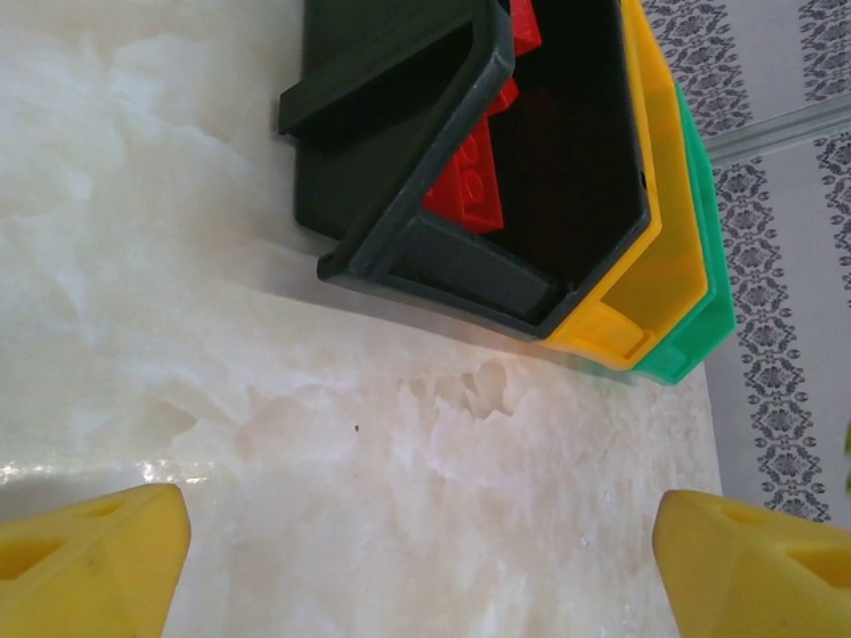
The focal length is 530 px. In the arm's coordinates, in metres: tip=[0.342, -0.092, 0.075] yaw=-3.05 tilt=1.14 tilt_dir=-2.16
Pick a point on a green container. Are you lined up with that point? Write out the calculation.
Green container: at (662, 368)
Where the gripper would land, going straight down: (220, 508)
Offset right in the image ≈ 0.302 m
Offset up in the image ≈ 0.090 m
Image right, in the arm's axes = (cos(yaw), sin(yaw)) = (cos(-3.05), sin(-3.05)) = (-0.996, -0.091)
Image up, in the arm's axes = (-sin(yaw), cos(yaw)) = (0.091, -0.996)
Move = offset right * image right + offset up * image up = 0.302 * (-0.996, -0.091) + 0.090 * (0.091, -0.996) = (-0.293, -0.117) m
New position = tip + move = (0.342, -0.092) + (-0.293, -0.117) = (0.049, -0.209) m
Distance to move = sqrt((-0.293)^2 + (-0.117)^2) = 0.315 m
Lined up (within 0.02 m)? 0.315 >= 0.02, so no
